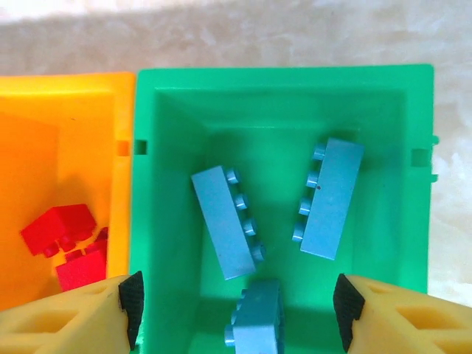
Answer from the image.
1. Scanning the image like a line of English text, which would you come to first, the blue brick at (254,332) or the blue lego at (340,156)?
the blue brick
2. Suppose someone pokes the orange bin at (66,125) so it slides right in the picture; does it go away from the centre or toward the centre of the frame?
toward the centre
3. To widen the gap between the blue lego at (340,156) and the blue brick at (254,332) by moving only the blue lego at (340,156), should it be shoved right or left in the image?
right
